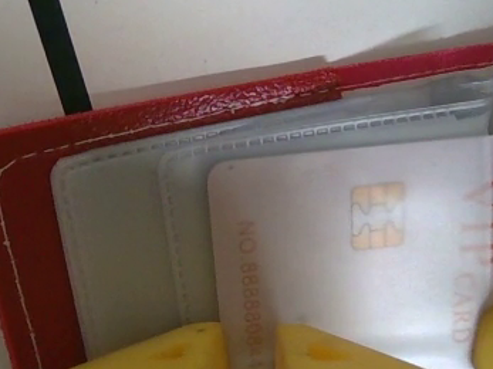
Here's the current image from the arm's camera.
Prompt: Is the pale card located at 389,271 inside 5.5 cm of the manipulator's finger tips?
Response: Yep.

